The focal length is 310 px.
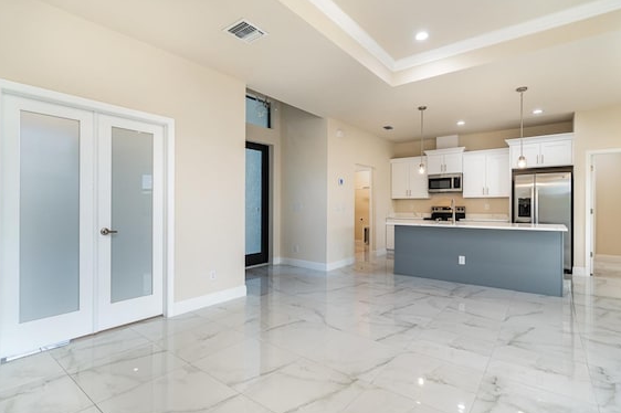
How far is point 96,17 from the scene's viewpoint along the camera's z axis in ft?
9.46

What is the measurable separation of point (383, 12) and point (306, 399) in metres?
3.51

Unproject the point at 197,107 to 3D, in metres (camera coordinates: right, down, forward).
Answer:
(-1.35, -1.18, 3.76)

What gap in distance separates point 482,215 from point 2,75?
7840 millimetres

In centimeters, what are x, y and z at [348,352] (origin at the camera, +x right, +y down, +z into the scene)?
(33, 125, 257)

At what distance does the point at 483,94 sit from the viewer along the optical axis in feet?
14.8

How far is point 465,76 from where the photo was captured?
390 centimetres

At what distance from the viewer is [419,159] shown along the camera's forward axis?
294 inches

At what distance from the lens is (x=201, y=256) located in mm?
3821

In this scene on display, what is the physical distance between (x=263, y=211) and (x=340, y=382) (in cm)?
478

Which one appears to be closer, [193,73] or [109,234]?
[109,234]

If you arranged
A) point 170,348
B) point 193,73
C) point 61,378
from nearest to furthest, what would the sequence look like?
1. point 61,378
2. point 170,348
3. point 193,73

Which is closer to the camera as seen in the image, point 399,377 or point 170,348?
point 399,377

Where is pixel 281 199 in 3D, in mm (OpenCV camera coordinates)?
(-618, -150, 6677)

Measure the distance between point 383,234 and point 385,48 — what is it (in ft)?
15.7

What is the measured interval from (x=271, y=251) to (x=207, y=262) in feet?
8.90

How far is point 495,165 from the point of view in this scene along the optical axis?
6463 millimetres

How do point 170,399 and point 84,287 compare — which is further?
point 84,287

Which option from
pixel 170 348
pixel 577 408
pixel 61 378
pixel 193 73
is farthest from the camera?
pixel 193 73

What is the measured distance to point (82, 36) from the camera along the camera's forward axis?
291 cm

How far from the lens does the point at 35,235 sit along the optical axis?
2712 mm

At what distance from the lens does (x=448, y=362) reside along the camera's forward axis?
235 centimetres

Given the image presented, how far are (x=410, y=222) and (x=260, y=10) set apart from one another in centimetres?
372
